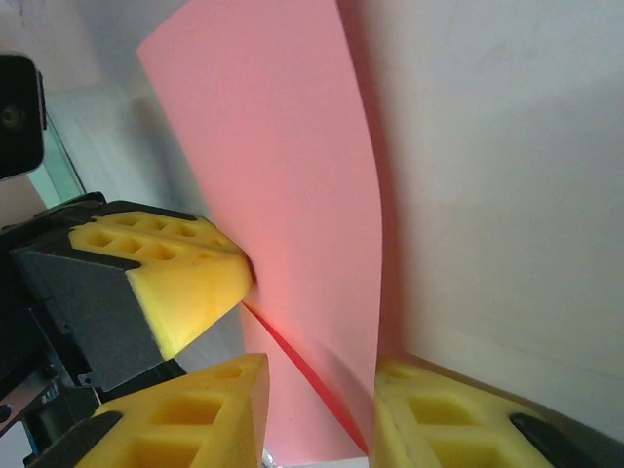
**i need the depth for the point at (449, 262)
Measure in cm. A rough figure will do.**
7 cm

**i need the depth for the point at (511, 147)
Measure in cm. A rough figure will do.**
5 cm

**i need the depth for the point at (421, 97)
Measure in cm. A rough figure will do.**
6 cm

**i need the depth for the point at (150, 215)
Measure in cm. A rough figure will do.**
16 cm

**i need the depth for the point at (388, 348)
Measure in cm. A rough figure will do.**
10 cm

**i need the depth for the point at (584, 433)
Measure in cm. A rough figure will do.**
6 cm

